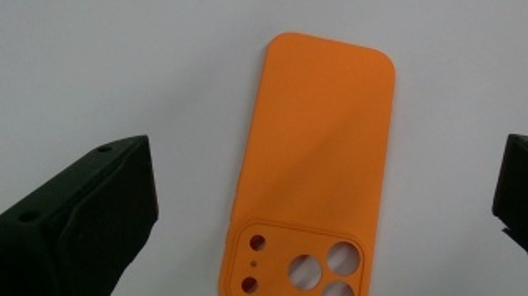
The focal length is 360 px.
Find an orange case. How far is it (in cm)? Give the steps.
Pixel: (307, 204)
Edges: (242, 169), (379, 192)
Size in the image = √((379 - 242)² + (192 - 169)²) = 139 px
True size ≈ 7.3 cm
Distance from the camera = focal length · true size / size in the image = 360 · 7.3 / 139 = 18.9 cm
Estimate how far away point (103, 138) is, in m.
0.19
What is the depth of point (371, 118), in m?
0.20
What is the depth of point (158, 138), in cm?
19.5
